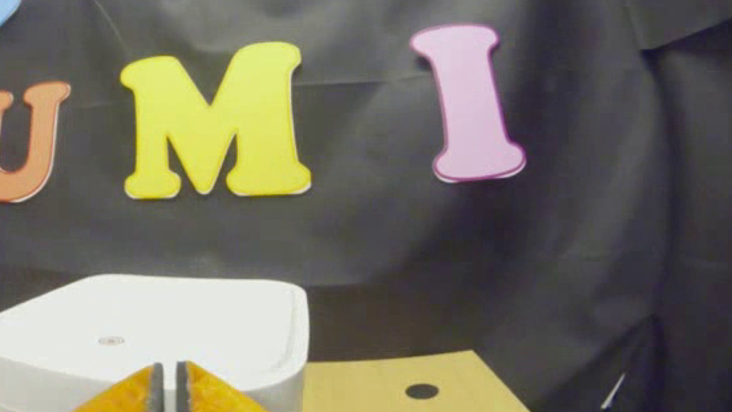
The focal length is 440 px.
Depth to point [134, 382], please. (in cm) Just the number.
11.9

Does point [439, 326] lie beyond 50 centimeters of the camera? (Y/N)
Y

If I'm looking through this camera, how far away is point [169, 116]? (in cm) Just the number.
68.3

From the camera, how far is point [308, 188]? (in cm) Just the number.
70.6

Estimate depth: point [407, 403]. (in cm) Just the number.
60.2

